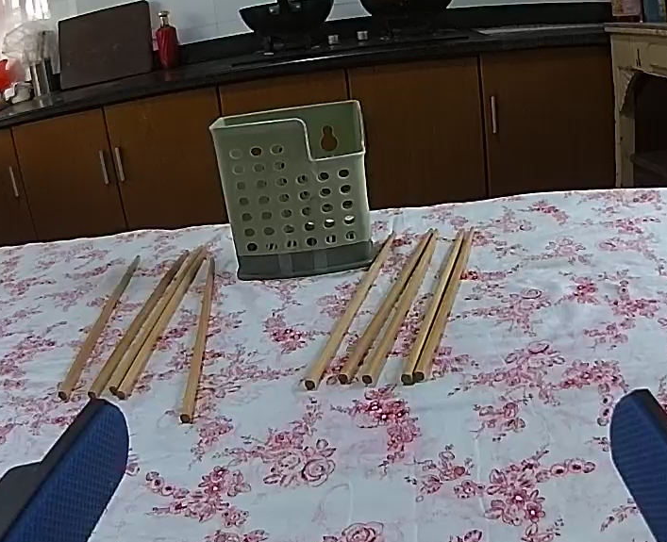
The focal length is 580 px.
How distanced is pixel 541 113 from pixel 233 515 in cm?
157.5

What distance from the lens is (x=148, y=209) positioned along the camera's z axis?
178.5 centimetres

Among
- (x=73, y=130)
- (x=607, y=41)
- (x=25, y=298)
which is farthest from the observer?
(x=73, y=130)

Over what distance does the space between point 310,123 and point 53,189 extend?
1.550 metres

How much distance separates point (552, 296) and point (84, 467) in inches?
15.47

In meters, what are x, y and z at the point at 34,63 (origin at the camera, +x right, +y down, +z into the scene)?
(-1.263, -0.838, 2.091)

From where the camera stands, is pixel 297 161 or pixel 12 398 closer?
pixel 12 398

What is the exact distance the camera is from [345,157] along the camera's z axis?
1.611ft

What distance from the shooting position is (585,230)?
0.545m

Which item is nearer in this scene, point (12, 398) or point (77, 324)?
point (12, 398)

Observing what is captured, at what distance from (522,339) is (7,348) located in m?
0.427

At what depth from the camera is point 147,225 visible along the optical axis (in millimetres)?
1810

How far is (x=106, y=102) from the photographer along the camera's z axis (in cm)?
165.4

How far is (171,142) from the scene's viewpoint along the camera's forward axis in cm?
169.3

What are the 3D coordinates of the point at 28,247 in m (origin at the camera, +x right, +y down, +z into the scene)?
(-0.415, -0.026, 0.716)

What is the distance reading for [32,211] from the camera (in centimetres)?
181.5

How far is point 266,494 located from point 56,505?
0.210 metres

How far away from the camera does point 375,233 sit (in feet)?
1.994

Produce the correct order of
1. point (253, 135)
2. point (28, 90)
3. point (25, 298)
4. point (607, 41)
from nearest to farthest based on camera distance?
point (253, 135), point (25, 298), point (607, 41), point (28, 90)

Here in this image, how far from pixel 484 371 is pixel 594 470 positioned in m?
0.107

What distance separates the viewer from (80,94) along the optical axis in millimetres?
1772

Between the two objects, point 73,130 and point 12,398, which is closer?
point 12,398

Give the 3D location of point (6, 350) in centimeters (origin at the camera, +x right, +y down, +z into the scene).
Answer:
(-29.1, 7.4, 45.6)
